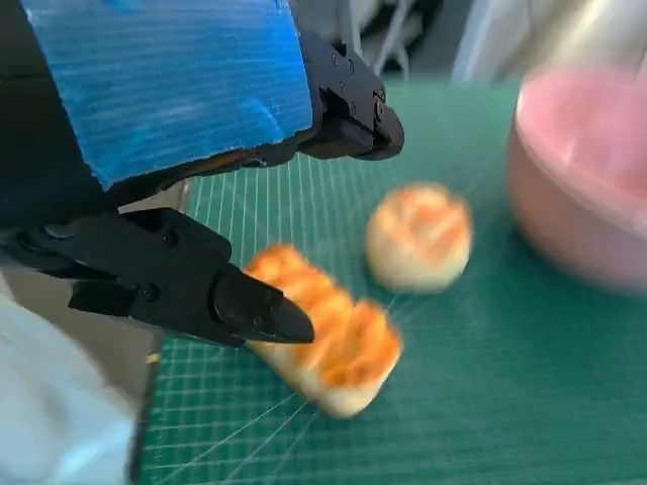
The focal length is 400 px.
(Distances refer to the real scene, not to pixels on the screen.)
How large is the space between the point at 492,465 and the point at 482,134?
318 mm

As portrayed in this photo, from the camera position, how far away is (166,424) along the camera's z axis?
0.216 metres

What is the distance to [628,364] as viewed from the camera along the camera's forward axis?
0.264 meters

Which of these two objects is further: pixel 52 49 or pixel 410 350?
pixel 410 350

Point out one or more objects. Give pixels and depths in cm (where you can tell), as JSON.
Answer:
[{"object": "long grilled bread", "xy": [324, 342], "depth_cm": 19.9}, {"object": "round bun", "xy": [419, 237], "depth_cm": 26.5}, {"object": "pink bowl", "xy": [586, 181]}]

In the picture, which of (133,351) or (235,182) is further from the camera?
(235,182)

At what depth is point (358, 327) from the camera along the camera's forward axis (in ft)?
0.672

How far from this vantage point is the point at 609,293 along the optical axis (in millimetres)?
301

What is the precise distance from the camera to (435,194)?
282 millimetres

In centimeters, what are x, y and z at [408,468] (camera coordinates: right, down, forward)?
(4.7, 12.2, 21.4)

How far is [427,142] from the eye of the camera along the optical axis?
401 millimetres

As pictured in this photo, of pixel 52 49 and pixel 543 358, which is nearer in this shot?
pixel 52 49

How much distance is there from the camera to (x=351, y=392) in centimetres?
18.8

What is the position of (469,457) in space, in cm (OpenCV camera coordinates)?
(8.2, 11.9, 22.0)

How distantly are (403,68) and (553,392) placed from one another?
1.066m

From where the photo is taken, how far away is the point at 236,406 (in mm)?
225

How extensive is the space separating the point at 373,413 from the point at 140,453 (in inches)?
5.08

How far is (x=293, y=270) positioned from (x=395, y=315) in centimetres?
8.6
